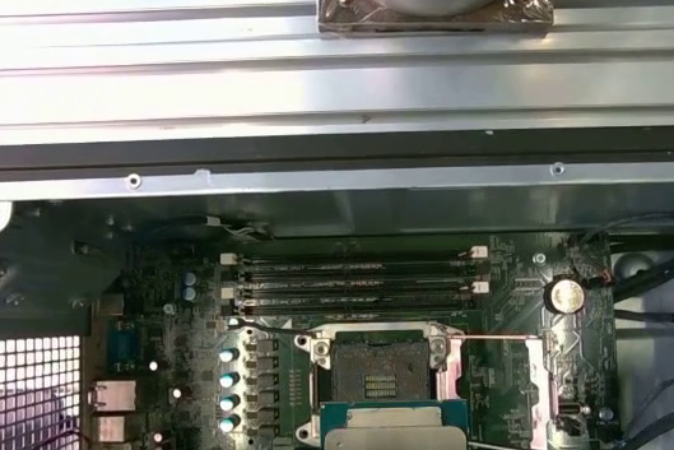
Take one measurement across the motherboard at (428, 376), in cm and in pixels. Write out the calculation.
True size ~ 30.6 cm
Edges: (98, 375), (616, 378)
Apparent size = sqrt((616 - 98)**2 + (378 - 375)**2) = 518 px
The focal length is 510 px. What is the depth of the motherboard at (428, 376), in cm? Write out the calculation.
Distance from the camera = focal length * true size / apparent size = 510 * 30.6 / 518 = 30.1 cm
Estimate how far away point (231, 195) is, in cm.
16.9
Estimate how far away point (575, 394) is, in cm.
30.3
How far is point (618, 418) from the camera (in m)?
0.30
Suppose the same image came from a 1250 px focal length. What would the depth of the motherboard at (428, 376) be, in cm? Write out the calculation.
Distance from the camera = focal length * true size / apparent size = 1250 * 30.6 / 518 = 73.8 cm
